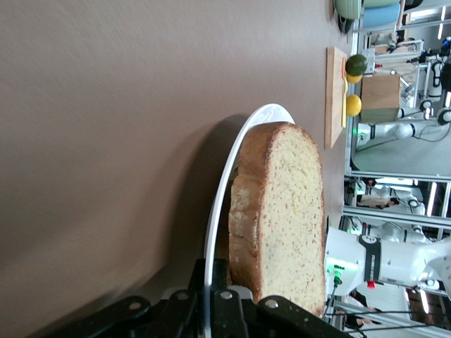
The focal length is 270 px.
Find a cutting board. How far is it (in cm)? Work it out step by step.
Pixel: (335, 55)
Endpoints: (334, 144), (336, 48)
Size in pixels = sqrt((336 - 334)^2 + (144 - 48)^2) = 96 px
True size ≈ 24.1 cm
Distance = focal length * true size / size in pixels = 270 * 24.1 / 96 = 67.8 cm
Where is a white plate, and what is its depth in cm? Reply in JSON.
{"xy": [270, 113], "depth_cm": 20.0}
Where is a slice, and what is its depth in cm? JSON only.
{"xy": [276, 215], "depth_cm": 15.3}
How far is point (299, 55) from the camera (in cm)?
39.1
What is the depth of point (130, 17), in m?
0.116
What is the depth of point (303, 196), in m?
0.188
